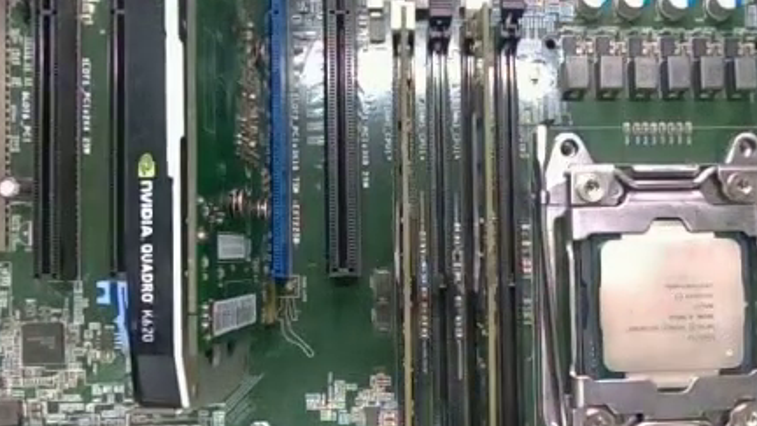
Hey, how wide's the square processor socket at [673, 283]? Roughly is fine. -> 4 centimeters
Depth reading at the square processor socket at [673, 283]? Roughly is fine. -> 20 centimeters
